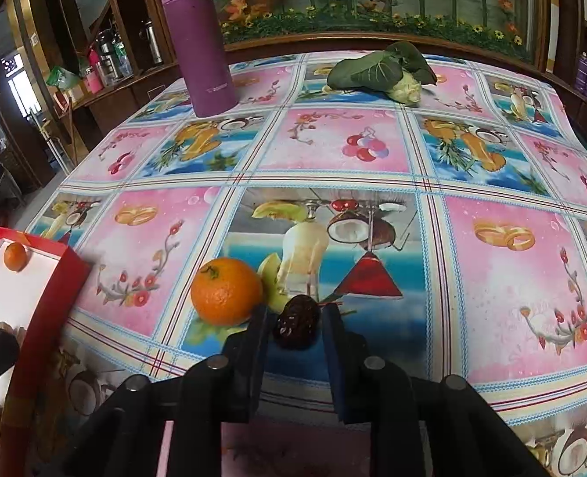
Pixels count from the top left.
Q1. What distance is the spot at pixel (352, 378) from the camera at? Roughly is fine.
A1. Looks like 3 in.

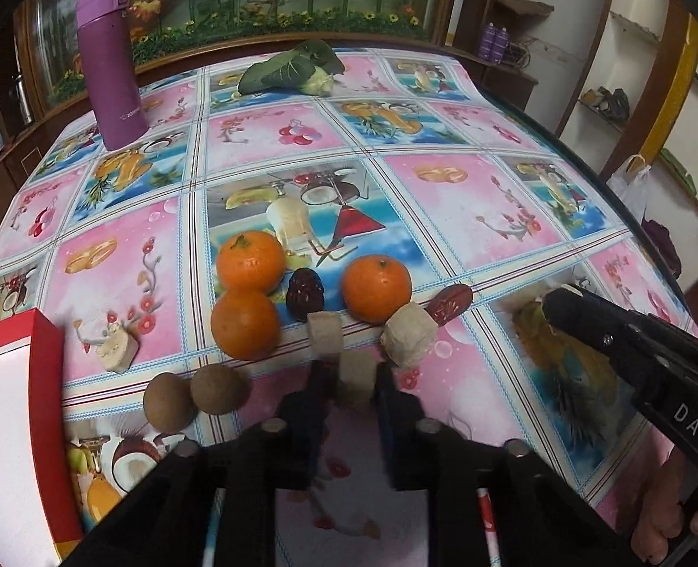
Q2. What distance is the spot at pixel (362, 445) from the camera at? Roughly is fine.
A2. Looks like 4 in.

